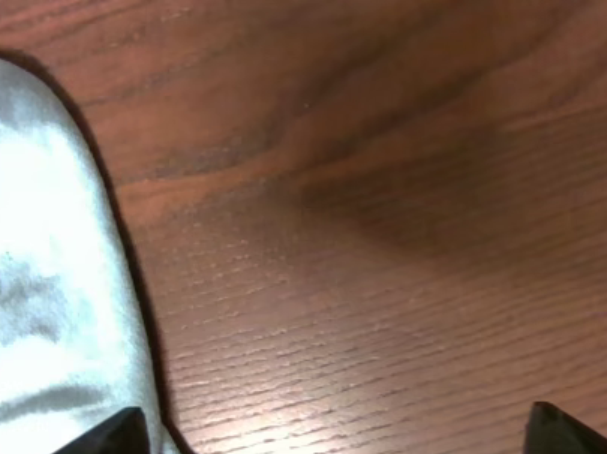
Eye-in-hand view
<question>How far do I need to slide sideways to line up with the cloth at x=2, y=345? Reply in plain English.</question>
<answer>12.2 cm to the left to line up with the cloth.</answer>
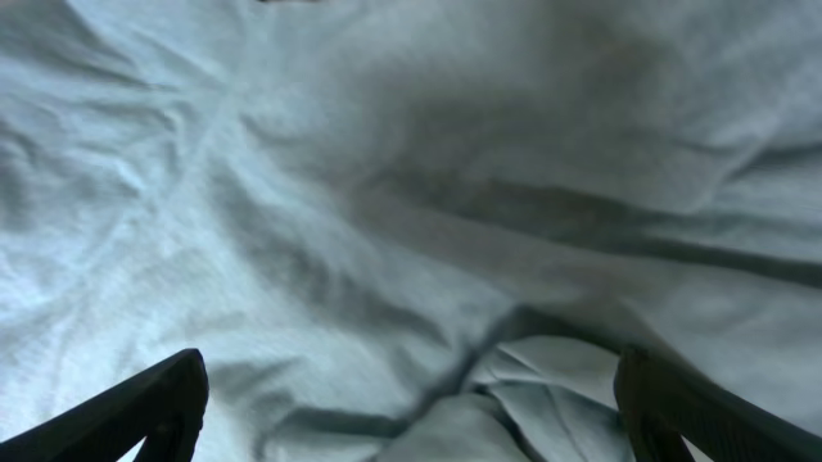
<question>How far do I need to slide sideways to line up with the cloth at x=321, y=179? Reply in plain English.</question>
<answer>3.6 cm to the left to line up with the cloth.</answer>
